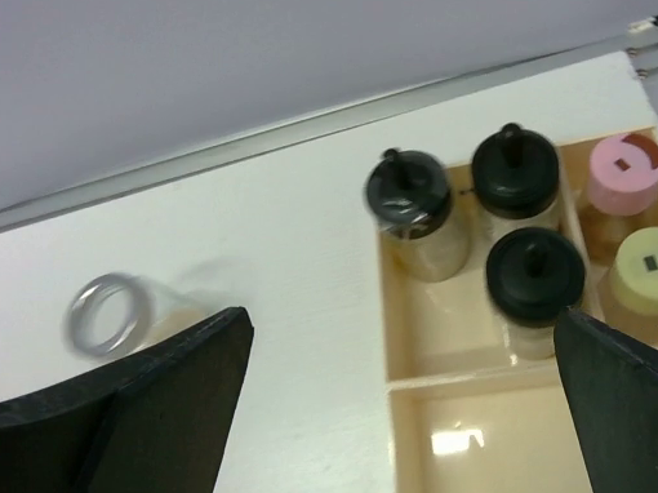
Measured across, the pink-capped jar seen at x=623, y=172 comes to 4.5 centimeters.
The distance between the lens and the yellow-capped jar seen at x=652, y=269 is 29.9 centimeters.
